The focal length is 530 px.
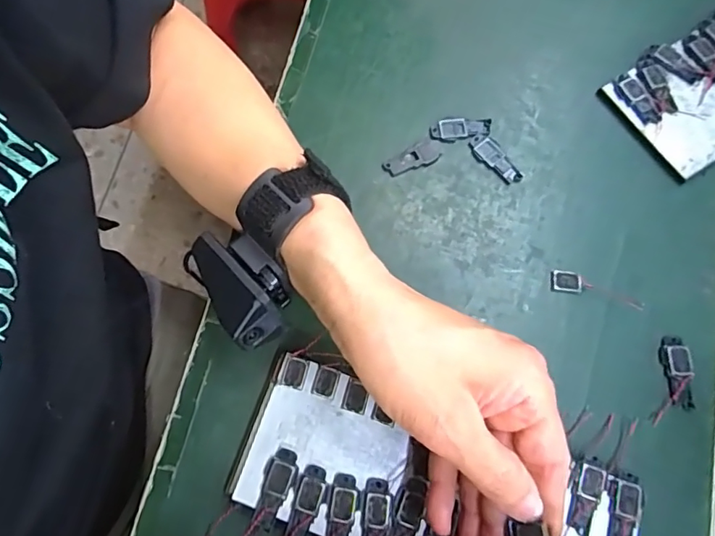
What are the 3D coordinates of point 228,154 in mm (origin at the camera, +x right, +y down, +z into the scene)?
(-69, -60, 274)

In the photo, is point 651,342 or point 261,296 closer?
point 261,296

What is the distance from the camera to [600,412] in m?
0.312

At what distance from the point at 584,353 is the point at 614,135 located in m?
0.147

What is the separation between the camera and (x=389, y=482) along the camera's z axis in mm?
282

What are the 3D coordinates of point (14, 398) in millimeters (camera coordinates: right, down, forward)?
(-182, 69, 271)

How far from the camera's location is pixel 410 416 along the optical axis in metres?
0.220

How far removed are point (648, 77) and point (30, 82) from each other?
371mm

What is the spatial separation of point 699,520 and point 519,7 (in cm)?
34.1

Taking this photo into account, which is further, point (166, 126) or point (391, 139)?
point (391, 139)

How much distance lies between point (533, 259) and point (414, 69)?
0.505 feet

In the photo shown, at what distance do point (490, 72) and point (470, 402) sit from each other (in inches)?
9.64

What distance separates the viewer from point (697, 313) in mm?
328

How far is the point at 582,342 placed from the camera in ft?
1.057

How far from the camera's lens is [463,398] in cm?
22.2

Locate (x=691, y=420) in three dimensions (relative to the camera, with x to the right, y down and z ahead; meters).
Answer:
(0.188, 0.086, 0.311)

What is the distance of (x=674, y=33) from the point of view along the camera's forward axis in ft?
1.200

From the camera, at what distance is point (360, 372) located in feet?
0.743

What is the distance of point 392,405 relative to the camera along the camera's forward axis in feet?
0.731

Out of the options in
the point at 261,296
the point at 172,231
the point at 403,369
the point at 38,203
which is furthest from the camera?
the point at 172,231

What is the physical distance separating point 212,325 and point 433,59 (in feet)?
0.777

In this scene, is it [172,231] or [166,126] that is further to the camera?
[172,231]

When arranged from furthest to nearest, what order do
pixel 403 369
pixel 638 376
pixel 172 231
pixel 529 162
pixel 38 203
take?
pixel 172 231 > pixel 529 162 > pixel 638 376 > pixel 38 203 > pixel 403 369
